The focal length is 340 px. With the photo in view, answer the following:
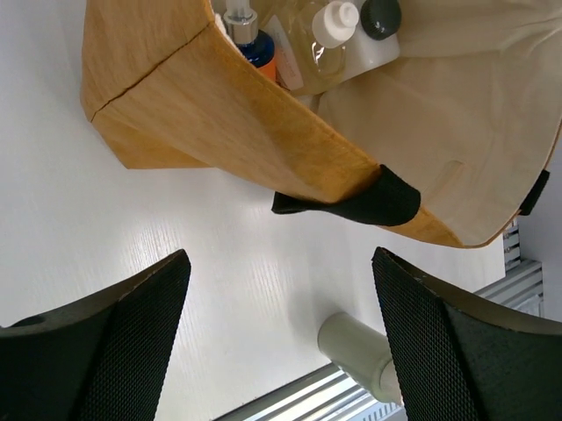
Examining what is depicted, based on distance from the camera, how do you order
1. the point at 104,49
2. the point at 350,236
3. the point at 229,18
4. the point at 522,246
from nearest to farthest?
the point at 104,49
the point at 229,18
the point at 350,236
the point at 522,246

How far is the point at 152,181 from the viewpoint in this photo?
1.262 ft

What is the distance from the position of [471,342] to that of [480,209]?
0.22 metres

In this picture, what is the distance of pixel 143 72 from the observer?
0.17m

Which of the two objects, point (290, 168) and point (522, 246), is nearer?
point (290, 168)

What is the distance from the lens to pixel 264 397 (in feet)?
1.58

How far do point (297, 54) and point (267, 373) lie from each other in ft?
1.31

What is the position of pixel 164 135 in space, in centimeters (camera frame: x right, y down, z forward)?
(-8.4, -6.0, 25.6)

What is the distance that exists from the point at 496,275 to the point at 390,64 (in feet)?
1.74

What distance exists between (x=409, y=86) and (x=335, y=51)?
0.289 ft

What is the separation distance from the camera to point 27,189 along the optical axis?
33.6 centimetres

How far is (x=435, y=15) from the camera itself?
10.99 inches

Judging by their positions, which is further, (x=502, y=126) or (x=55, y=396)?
(x=502, y=126)

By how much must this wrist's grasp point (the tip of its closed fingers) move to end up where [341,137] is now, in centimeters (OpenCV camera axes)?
(3.0, -5.3, 0.5)

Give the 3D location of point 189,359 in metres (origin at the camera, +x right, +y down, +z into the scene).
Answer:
(-0.109, 0.176, 0.423)

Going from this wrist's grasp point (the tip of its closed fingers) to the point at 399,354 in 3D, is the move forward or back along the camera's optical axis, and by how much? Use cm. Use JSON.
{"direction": "back", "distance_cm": 3.4}

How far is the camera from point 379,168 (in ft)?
0.56

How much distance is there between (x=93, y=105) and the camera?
28.4cm

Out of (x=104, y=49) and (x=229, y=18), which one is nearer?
(x=104, y=49)

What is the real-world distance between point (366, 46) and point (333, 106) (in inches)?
4.87

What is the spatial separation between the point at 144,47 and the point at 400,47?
0.26 metres

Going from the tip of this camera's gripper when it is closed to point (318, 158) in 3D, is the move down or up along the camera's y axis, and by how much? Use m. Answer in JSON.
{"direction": "up", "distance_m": 0.046}

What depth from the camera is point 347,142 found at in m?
0.16

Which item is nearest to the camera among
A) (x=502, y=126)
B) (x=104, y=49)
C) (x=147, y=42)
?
(x=147, y=42)

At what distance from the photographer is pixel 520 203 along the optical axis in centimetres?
24.1

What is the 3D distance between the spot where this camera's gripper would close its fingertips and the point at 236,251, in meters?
0.29

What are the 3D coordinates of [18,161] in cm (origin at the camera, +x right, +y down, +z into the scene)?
(-25.1, -5.3, 33.1)
